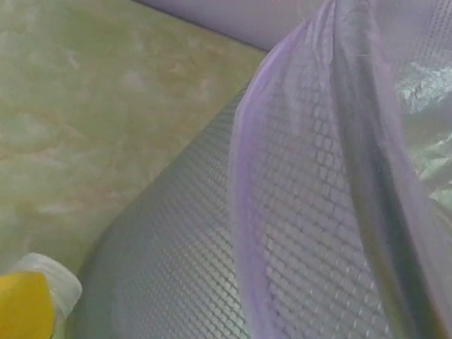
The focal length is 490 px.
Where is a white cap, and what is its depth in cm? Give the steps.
Location: (63, 284)
Edges: (28, 254), (73, 306)
Size in pixels = sqrt((73 - 28)^2 + (306 - 254)^2) = 69 px
Real size ≈ 3.8 cm
Distance = focal length * real size / size in pixels = 490 * 3.8 / 69 = 27.0 cm
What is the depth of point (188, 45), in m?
0.468
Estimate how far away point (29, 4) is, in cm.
38.5
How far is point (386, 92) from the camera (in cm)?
10.5
